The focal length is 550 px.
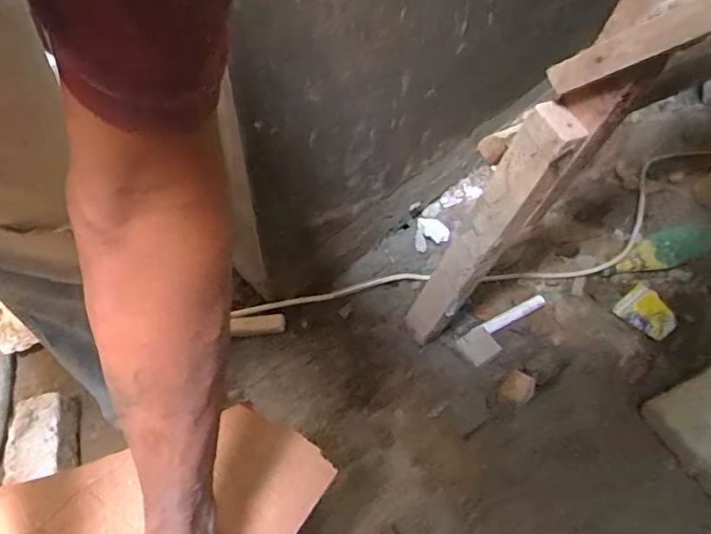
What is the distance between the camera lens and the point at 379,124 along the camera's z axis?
0.846m

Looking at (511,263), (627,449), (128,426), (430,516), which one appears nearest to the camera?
(128,426)

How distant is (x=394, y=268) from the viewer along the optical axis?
1.097 metres

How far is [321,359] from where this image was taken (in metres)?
0.908

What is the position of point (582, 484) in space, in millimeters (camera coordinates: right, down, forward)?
(349, 336, 872)

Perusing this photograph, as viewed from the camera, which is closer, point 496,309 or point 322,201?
point 322,201

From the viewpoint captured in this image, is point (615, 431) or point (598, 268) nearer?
point (615, 431)

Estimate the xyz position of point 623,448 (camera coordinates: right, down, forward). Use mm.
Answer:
(423, 287, 897)

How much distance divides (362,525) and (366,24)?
0.684 m

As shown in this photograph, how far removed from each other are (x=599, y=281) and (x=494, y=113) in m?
0.410

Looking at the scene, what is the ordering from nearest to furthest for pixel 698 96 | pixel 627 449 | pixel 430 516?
pixel 430 516
pixel 627 449
pixel 698 96

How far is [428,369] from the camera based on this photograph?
37.62 inches

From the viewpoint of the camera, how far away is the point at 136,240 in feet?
0.822

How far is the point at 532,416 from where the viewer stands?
91.9 centimetres

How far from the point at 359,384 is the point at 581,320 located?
1.485 feet

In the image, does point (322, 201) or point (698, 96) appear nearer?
point (322, 201)

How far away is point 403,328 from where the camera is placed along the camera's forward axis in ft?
3.307

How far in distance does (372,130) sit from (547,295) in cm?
47.9

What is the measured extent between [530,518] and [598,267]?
503 millimetres

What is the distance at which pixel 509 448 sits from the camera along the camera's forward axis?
2.934ft

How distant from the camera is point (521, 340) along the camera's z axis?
0.993m

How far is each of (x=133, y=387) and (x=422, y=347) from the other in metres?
0.730

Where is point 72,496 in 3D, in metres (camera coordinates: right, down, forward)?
(-0.236, 0.191, 0.444)
